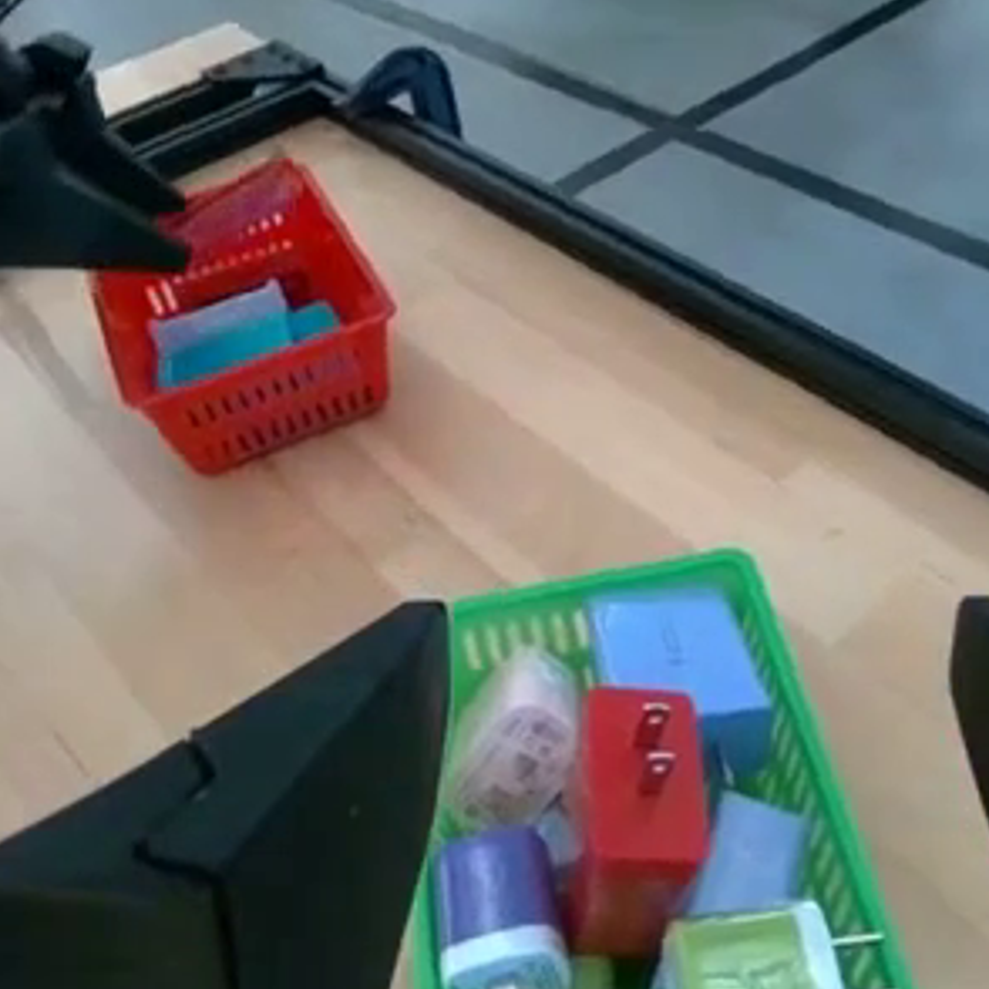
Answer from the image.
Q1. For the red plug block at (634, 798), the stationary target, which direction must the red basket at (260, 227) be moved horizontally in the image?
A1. right

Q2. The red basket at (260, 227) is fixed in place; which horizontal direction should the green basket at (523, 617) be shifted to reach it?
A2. left

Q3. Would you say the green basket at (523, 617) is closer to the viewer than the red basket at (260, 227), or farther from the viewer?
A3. closer

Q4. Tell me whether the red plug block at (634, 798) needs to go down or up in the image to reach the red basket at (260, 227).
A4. up

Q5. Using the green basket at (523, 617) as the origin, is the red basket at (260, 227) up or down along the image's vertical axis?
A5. up

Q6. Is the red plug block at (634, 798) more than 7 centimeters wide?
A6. No.

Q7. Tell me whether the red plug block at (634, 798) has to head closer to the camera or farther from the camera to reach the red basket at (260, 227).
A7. farther

